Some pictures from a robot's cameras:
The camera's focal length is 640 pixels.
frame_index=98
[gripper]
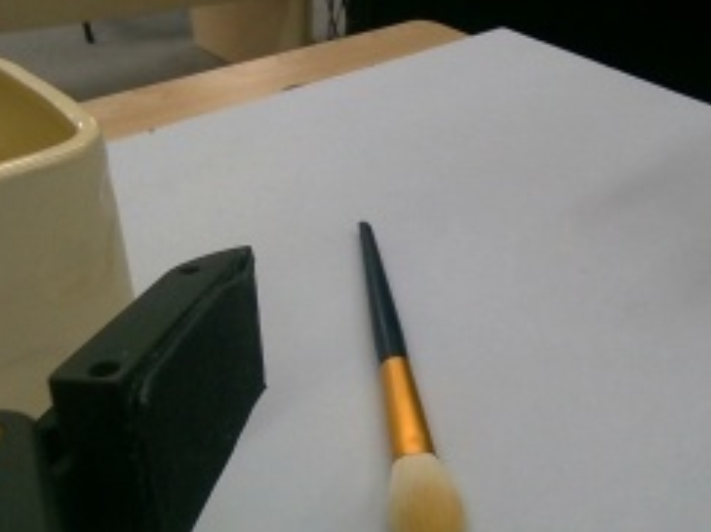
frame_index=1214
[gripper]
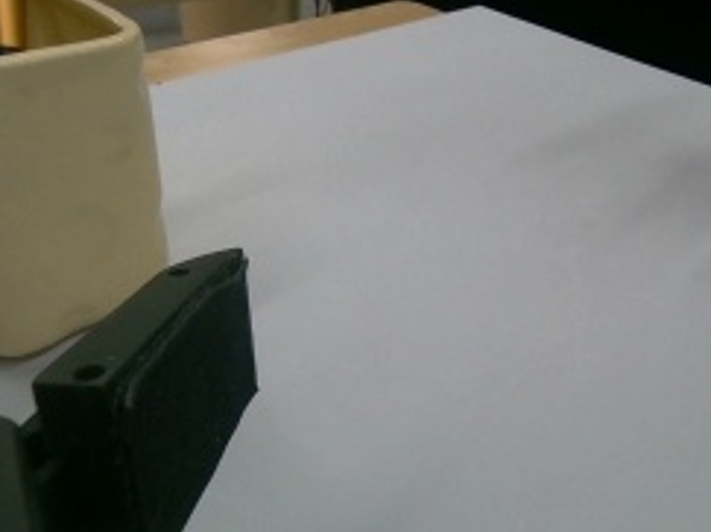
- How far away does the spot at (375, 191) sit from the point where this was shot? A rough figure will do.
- 369 mm
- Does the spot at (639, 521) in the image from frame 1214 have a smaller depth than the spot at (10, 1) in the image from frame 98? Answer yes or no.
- yes
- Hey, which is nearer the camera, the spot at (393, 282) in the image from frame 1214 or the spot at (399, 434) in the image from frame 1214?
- the spot at (399, 434) in the image from frame 1214
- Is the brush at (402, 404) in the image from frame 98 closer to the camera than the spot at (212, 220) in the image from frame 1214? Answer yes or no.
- yes
